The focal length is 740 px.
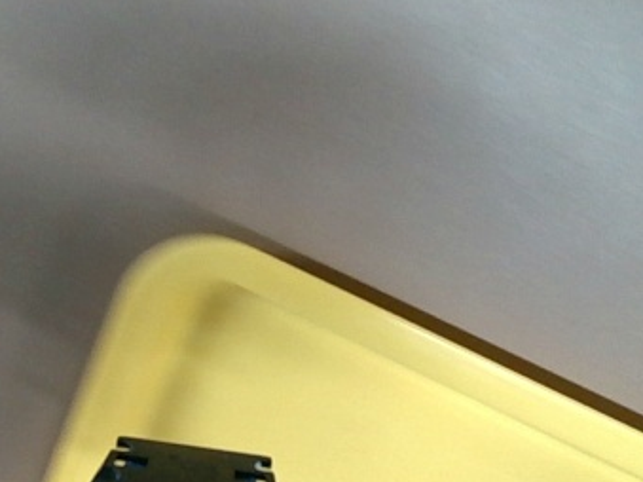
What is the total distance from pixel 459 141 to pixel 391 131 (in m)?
0.023

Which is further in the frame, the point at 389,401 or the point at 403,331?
the point at 389,401

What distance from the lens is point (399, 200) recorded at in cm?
26.8

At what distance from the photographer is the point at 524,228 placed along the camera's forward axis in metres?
0.267

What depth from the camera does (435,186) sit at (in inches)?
10.46

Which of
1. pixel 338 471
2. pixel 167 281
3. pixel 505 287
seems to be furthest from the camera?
pixel 338 471

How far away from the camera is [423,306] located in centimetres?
27.5

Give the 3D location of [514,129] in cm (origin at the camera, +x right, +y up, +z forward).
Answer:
(6.3, 3.6, 26.0)

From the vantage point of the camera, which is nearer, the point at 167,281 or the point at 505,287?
the point at 167,281

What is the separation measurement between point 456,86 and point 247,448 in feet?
0.520

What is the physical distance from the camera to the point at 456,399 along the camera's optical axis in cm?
28.2

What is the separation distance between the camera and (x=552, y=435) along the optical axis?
0.872 feet

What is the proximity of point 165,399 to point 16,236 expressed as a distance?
8.9 cm

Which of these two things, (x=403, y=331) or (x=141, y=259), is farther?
(x=141, y=259)

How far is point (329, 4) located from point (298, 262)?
0.292ft

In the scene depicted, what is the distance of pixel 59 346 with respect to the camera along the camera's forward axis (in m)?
0.290

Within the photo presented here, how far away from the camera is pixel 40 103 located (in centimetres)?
26.9

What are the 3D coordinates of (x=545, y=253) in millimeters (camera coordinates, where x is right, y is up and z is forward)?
(76, -5, 268)

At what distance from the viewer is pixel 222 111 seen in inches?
10.44

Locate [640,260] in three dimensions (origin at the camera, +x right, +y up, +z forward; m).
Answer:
(0.107, -0.008, 0.266)

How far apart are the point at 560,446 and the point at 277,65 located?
0.571ft

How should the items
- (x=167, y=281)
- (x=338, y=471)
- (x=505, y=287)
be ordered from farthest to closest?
(x=338, y=471) → (x=505, y=287) → (x=167, y=281)

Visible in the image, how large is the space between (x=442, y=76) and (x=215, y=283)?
0.104 metres
